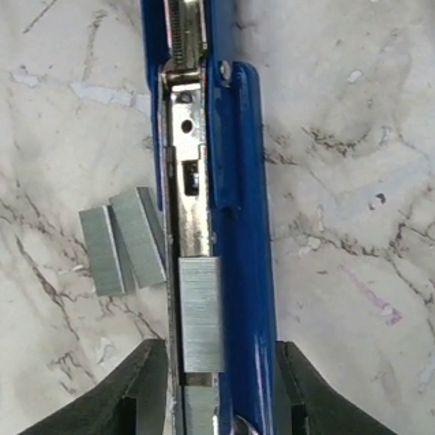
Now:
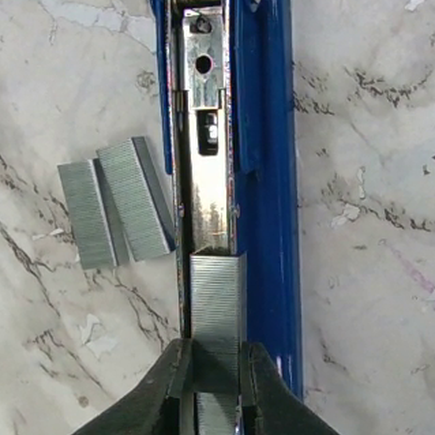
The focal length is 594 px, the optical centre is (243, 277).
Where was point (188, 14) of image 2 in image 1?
[175, 89]
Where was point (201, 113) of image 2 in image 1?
[186, 164]
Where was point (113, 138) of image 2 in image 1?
[124, 189]
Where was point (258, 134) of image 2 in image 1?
[233, 180]
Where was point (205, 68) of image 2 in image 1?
[188, 129]
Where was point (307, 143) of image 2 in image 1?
[276, 188]
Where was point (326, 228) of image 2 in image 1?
[294, 257]
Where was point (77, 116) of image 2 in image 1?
[95, 173]
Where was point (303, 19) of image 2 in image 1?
[269, 92]
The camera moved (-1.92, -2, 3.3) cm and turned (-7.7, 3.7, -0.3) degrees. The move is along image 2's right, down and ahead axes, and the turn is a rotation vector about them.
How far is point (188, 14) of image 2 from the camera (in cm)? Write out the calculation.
Same point in image 1: (175, 89)
Lens distortion: small
Corrected for the turn = (175, 89) rotated by (7.7, -3.7, 0.3) degrees = (132, -6)
Shift in x = 132 - 188 = -56 px
Pixels from centre = 132 - 243 = -111 px
Depth = (focal length · move right - pixels from centre · move ahead) / shift = (594 · (-1.92) - (-111) · 3.3) / (-56) = (-1140.48 - (-366.3)) / (-56) = -774.18 / (-56) = 13.8 cm
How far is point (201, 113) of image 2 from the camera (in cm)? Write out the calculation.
Same point in image 1: (186, 164)
Lens distortion: small
Corrected for the turn = (186, 164) rotated by (7.7, -3.7, 0.3) degrees = (145, 77)
Shift in x = 145 - 201 = -56 px
Pixels from centre = 145 - 243 = -98 px
Depth = (focal length · move right - pixels from centre · move ahead) / shift = (594 · (-1.92) - (-98) · 3.3) / (-56) = (-1140.48 - (-323.4)) / (-56) = -817.08 / (-56) = 14.6 cm
